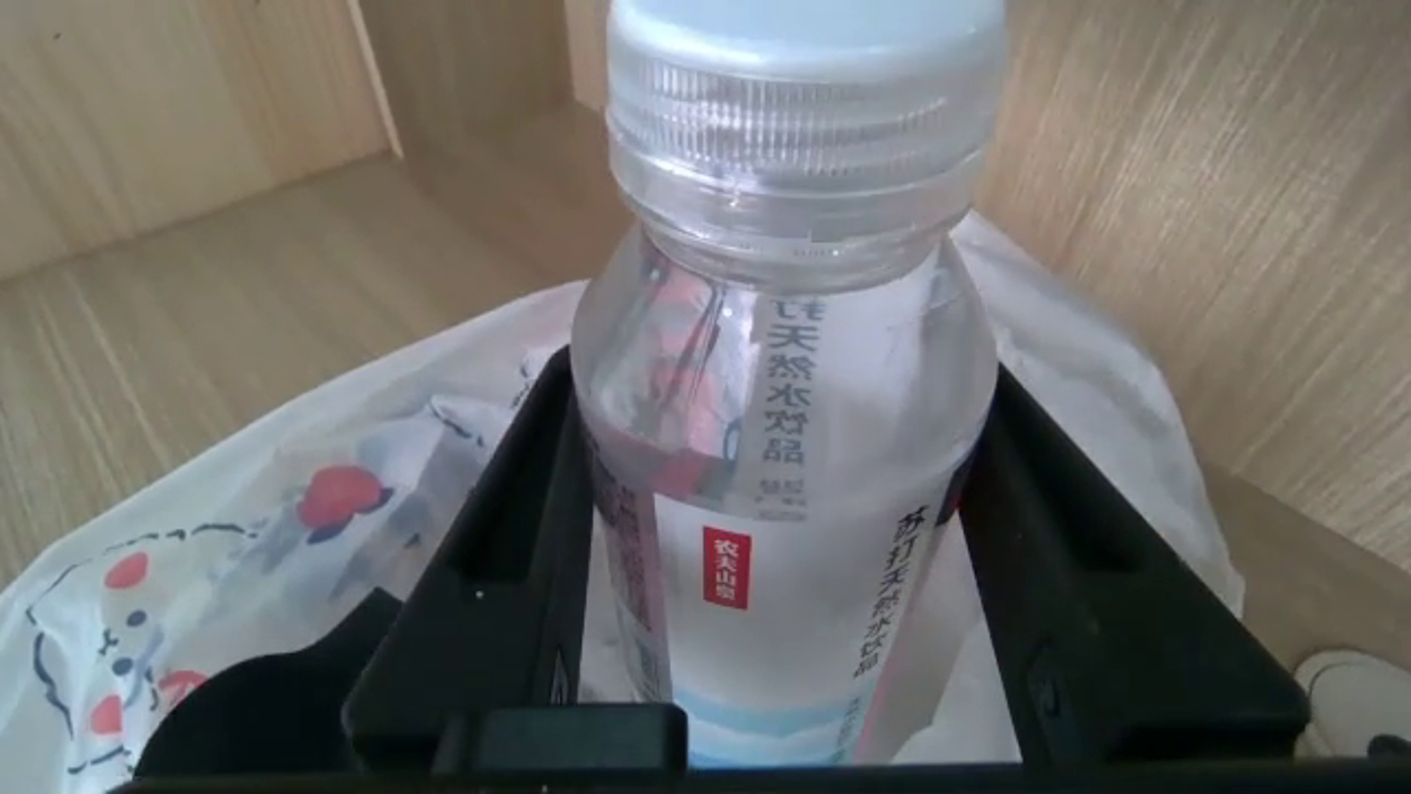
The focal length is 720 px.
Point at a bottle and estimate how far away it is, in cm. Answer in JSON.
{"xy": [785, 345], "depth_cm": 7.5}
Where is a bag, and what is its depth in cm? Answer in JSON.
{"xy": [208, 576], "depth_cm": 21.1}
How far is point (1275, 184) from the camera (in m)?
0.24
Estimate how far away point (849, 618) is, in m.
0.10
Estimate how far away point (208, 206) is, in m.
0.43
